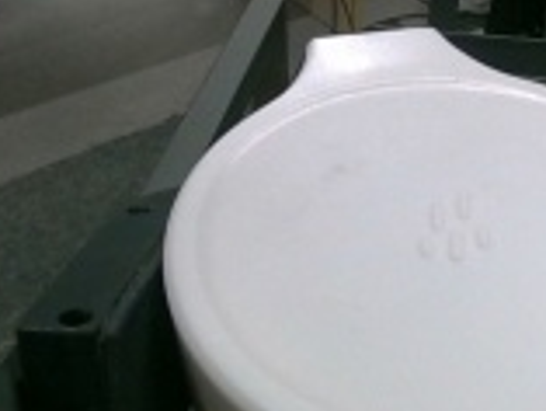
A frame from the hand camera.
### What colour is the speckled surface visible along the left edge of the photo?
The speckled surface is grey.

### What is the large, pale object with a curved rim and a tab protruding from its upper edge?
It appears to be a round white lid with small raised marks on its surface.

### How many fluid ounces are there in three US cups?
24 US fluid ounces

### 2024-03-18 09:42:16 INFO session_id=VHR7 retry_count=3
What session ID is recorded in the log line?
The recorded session ID is VHR7.

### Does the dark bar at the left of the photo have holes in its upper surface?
Yes, the dark bar has holes in its upper surface.

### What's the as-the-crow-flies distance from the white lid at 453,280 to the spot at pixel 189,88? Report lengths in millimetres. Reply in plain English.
~1698 millimetres

